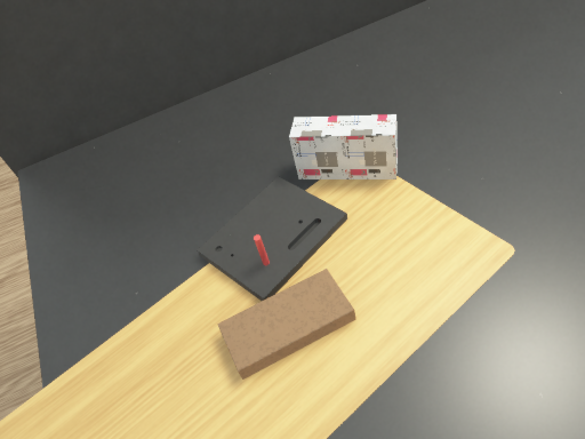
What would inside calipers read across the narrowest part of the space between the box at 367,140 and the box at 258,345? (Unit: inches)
6.4 inches

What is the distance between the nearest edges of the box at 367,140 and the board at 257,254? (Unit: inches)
0.7 inches

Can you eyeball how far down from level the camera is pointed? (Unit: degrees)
49 degrees

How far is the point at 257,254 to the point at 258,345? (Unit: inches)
5.1 inches

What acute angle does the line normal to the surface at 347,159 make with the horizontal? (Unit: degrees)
0 degrees

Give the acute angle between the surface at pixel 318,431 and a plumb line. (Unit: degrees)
90 degrees

